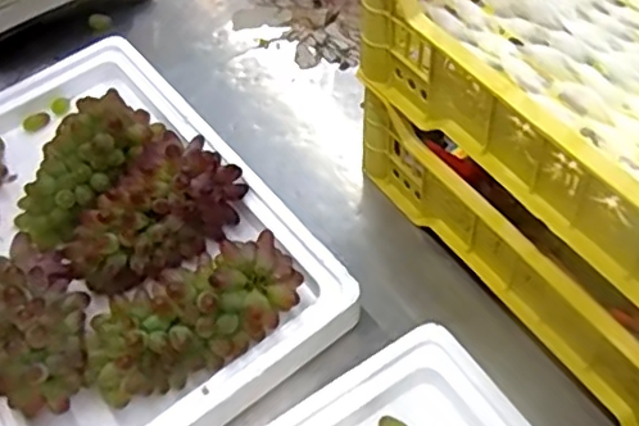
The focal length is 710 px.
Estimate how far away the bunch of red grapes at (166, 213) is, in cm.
63.6
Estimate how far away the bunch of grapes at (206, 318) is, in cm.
56.9
